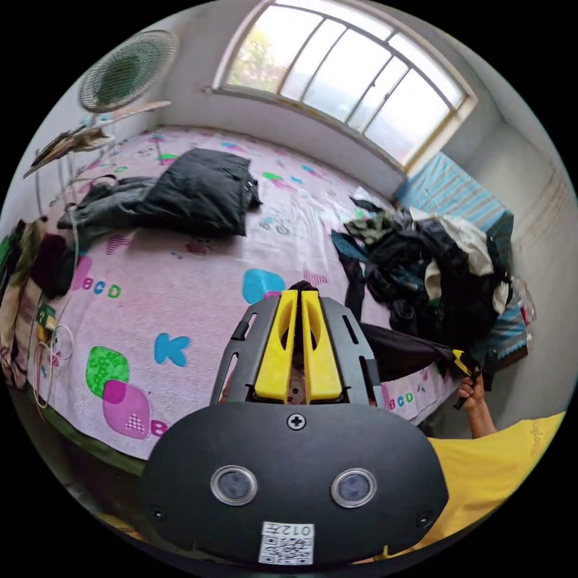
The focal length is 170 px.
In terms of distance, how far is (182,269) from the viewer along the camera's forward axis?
1.535 ft

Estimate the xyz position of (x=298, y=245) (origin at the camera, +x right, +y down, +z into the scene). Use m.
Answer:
(0.031, -0.211, 0.726)

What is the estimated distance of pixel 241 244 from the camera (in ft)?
1.987

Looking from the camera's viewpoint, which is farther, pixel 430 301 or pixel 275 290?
pixel 430 301

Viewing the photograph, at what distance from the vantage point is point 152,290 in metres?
0.399

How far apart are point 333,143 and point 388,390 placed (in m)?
2.345

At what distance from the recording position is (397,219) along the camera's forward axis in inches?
36.73

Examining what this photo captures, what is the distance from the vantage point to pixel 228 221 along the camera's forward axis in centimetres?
53.1

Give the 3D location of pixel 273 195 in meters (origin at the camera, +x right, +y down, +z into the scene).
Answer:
(-0.100, -0.552, 0.861)

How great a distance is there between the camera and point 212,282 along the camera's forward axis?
0.491m

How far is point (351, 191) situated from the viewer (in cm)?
150.8

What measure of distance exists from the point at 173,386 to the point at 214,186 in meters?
0.670

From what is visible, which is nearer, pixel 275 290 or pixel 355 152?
pixel 275 290

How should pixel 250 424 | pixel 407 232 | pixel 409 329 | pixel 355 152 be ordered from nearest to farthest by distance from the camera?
1. pixel 250 424
2. pixel 409 329
3. pixel 407 232
4. pixel 355 152

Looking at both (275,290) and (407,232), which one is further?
(407,232)

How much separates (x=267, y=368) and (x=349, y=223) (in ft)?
3.720

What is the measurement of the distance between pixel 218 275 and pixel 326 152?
2.067m

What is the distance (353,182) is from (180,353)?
2.300m

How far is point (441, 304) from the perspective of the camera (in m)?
0.722

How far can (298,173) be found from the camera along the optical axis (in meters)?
1.200

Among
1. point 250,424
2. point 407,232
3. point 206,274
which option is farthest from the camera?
point 407,232

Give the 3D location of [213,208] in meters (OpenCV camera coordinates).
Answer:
(-0.267, -0.293, 0.503)

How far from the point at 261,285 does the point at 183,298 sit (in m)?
0.251
